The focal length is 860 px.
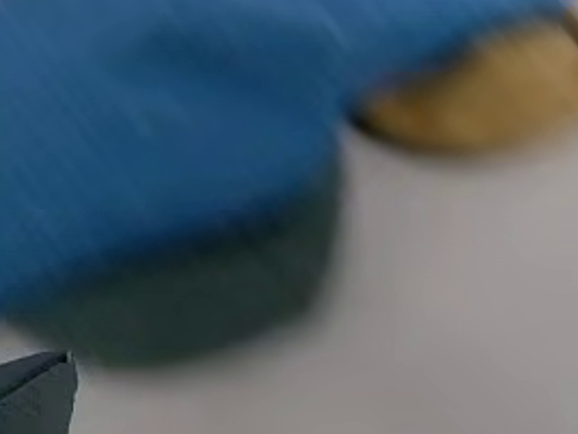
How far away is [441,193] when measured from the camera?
0.184 m

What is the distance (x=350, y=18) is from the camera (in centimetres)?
19.8

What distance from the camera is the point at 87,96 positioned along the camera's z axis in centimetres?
17.7

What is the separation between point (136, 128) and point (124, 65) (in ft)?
0.053

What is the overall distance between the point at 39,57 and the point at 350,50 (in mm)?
66

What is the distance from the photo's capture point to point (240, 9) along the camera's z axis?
0.607 feet

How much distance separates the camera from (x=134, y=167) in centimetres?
16.9

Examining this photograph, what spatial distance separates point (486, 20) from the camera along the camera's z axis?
0.695ft

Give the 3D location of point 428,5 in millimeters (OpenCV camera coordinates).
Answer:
(32, -49, 205)

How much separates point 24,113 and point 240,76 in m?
0.045

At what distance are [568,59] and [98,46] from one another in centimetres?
11.5

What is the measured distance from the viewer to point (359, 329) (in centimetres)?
15.5

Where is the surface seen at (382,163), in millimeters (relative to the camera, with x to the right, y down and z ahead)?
(21, -12, 193)

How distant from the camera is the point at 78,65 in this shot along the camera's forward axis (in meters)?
0.181

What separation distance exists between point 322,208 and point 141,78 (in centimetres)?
4.6

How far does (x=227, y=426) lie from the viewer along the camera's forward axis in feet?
0.452

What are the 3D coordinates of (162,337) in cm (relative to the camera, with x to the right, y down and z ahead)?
(-2.3, 2.2, 15.4)
